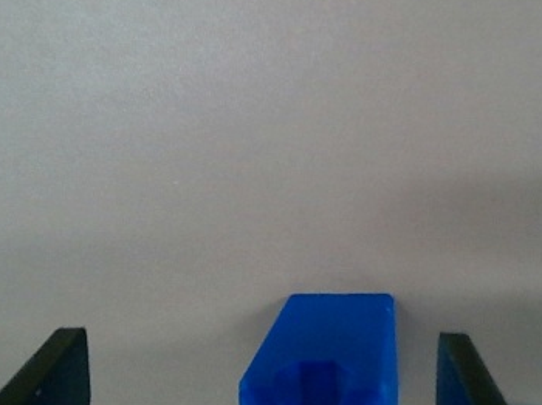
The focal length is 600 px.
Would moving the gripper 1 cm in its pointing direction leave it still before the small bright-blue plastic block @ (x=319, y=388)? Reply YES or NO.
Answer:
YES
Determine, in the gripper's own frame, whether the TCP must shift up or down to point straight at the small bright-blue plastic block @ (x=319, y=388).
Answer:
down
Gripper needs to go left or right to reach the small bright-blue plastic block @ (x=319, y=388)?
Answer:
right
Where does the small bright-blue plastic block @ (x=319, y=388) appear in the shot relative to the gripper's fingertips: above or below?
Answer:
below
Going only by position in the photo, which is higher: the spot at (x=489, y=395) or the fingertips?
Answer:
the fingertips
